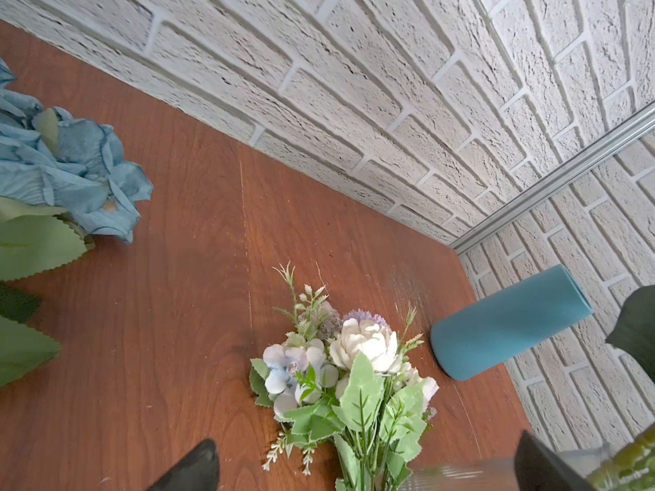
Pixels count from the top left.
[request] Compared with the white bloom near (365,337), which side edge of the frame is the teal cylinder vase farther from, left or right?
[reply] left
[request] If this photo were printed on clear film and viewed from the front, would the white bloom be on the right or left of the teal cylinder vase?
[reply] left
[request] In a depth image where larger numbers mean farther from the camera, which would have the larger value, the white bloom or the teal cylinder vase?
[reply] the teal cylinder vase
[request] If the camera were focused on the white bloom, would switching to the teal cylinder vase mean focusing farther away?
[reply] yes
